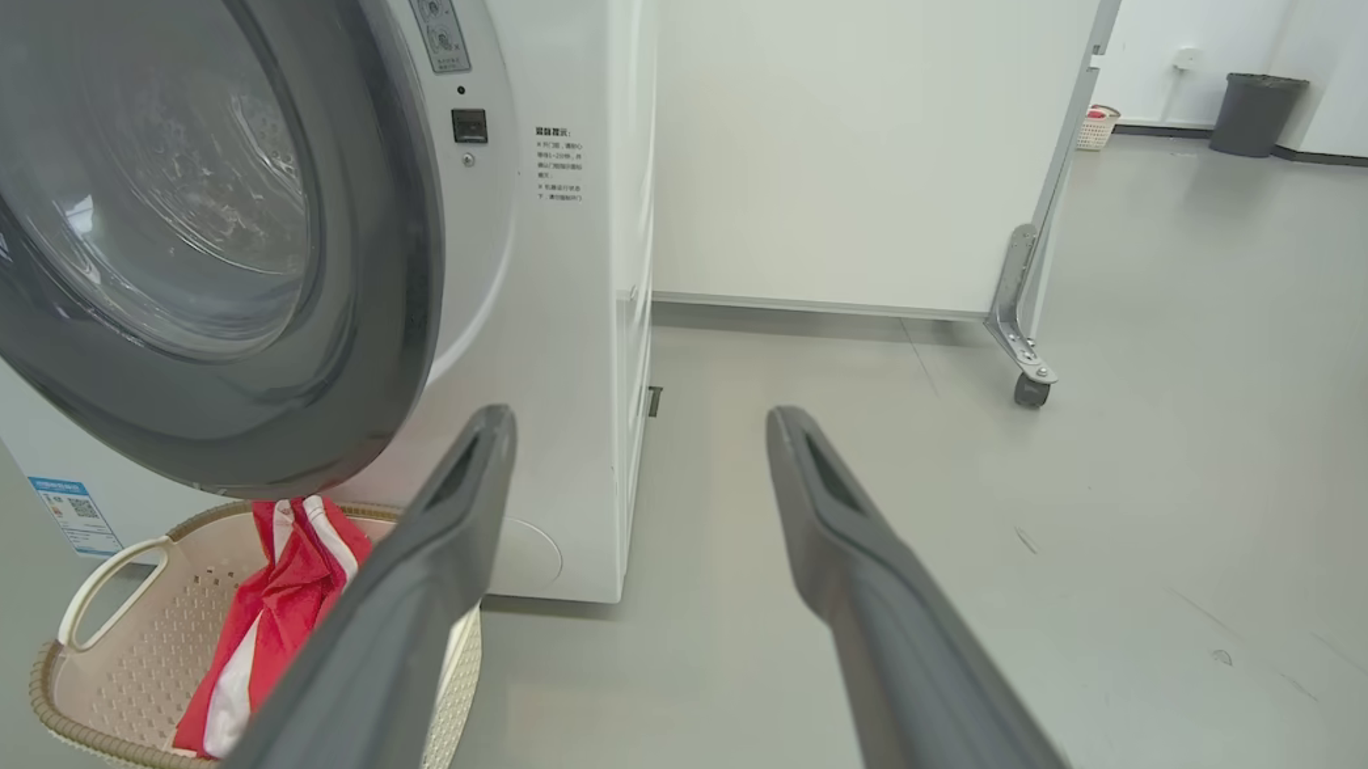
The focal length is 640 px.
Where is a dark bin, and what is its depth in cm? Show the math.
Pixel: (1259, 100)
Opposite edges: (1222, 105), (1286, 122)
Size in the image = sqrt((1286 - 1222)^2 + (122 - 105)^2) = 66 px
Physical size ≈ 24.1 cm
Depth = focal length * physical size / size in the image = 640 * 24.1 / 66 = 233.7 cm
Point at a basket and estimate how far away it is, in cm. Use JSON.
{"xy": [112, 685], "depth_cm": 46.6}
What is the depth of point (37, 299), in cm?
46.2
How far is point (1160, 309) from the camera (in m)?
1.232
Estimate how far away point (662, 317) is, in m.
1.232
